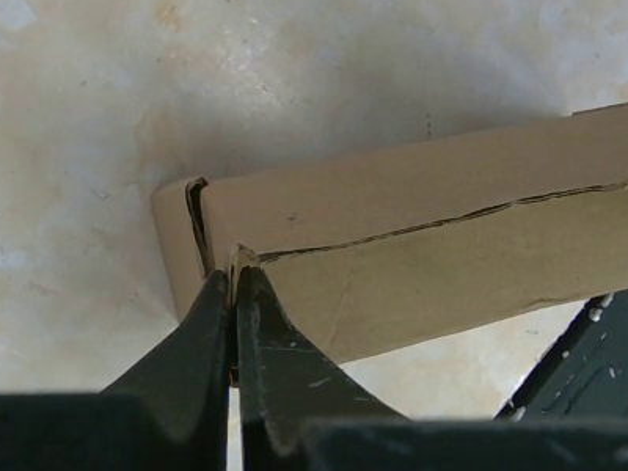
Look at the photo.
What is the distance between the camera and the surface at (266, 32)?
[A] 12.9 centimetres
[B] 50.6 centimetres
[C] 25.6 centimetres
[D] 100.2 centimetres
[C] 25.6 centimetres
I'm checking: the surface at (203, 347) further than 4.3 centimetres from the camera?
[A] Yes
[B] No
[A] Yes
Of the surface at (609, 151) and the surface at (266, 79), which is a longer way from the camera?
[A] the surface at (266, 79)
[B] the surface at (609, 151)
[A] the surface at (266, 79)
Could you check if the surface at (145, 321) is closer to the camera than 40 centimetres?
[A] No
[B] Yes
[B] Yes
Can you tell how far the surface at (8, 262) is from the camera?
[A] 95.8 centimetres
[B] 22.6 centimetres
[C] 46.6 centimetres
[B] 22.6 centimetres
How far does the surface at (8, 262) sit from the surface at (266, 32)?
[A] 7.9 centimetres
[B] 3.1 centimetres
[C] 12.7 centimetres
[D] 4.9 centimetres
[C] 12.7 centimetres
